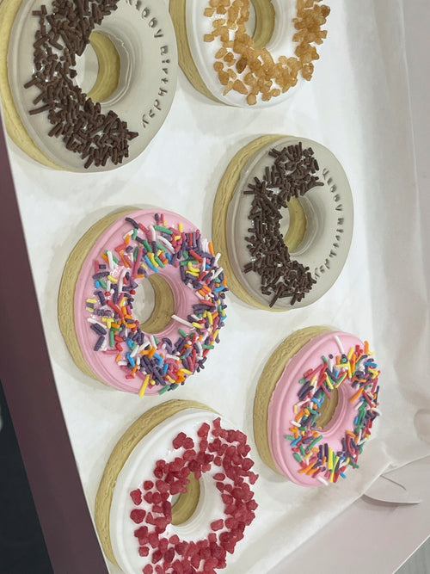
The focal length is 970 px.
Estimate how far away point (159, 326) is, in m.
0.39
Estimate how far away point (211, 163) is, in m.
0.41
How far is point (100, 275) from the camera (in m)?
0.36
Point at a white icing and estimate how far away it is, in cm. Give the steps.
Position in the image: (319, 224)
Endpoints: (279, 308), (314, 141)
Size in pixels = sqrt((314 - 279)^2 + (308 - 141)^2) = 171 px
Real size: about 7.6 cm
Depth = focal length * real size / size in pixels = 970 * 7.6 / 171 = 43.1 cm
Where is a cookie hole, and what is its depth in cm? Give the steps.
Position in the image: (99, 68)
Endpoints: (97, 101), (100, 32)
Size in pixels = sqrt((100 - 97)^2 + (101 - 32)^2) = 69 px
Real size: about 2.6 cm
Depth = focal length * real size / size in pixels = 970 * 2.6 / 69 = 36.6 cm
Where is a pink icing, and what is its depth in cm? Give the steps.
Position in the image: (88, 290)
Endpoints: (110, 385), (151, 209)
Size in pixels = sqrt((151 - 110)^2 + (385 - 209)^2) = 181 px
Real size: about 6.8 cm
Depth = focal length * real size / size in pixels = 970 * 6.8 / 181 = 36.4 cm
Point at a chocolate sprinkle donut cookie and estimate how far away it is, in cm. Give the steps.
Position in the image: (283, 221)
Endpoints: (278, 309), (288, 137)
Size in pixels = sqrt((288 - 278)^2 + (309 - 137)^2) = 172 px
Real size: about 7.4 cm
Depth = focal length * real size / size in pixels = 970 * 7.4 / 172 = 41.7 cm
